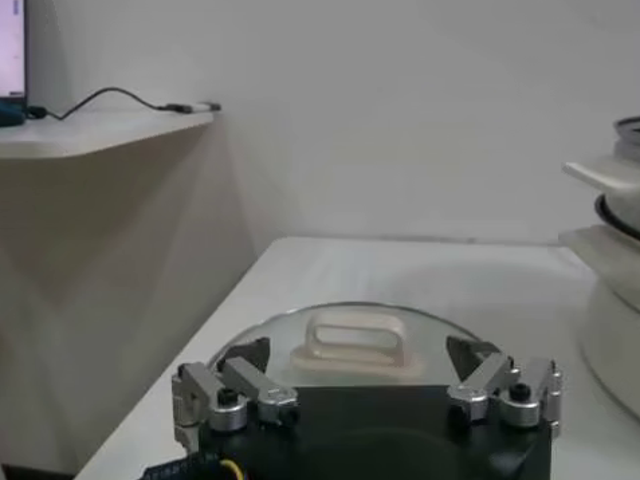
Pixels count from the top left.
What's the 3D distance the spot at pixel <89, 264> to the spot at pixel <11, 323>?
About 27.3 cm
For this image, determine the depth of the spot at pixel <553, 217>.
About 66.9 cm
Distance of the spot at pixel <11, 323> from the lens?
About 97.5 cm
Given 40 cm, is the spot at pixel <38, 353> nearer the camera than that?
No
More than 67 cm between the camera and the spot at pixel <69, 350>?
Yes
How far away from the viewer does the spot at pixel <85, 370> sit?
About 97.3 cm
what's the real distance the spot at pixel <38, 353> to the spot at pixel <553, 217>
About 107.2 cm
Does the spot at pixel <212, 351> fall at a range of less than 81 cm from the camera?
Yes
